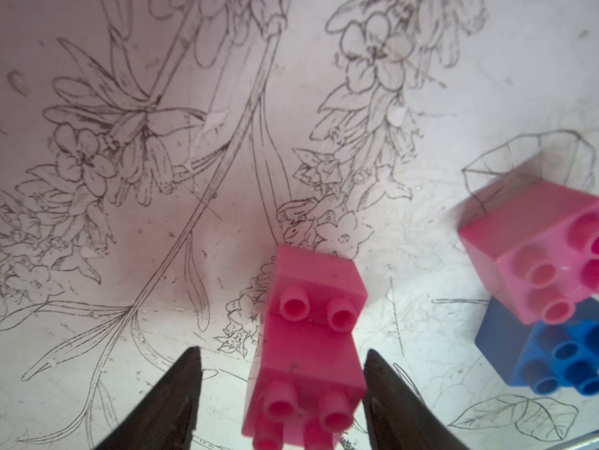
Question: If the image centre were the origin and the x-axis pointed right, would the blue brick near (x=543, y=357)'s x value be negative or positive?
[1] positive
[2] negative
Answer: [1] positive

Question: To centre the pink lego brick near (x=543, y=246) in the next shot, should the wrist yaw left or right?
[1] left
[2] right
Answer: [2] right

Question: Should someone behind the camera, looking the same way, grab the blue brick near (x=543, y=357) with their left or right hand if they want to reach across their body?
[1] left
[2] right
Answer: [1] left

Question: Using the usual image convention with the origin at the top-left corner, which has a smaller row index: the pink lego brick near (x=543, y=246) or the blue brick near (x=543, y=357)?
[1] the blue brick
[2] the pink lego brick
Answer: [2] the pink lego brick

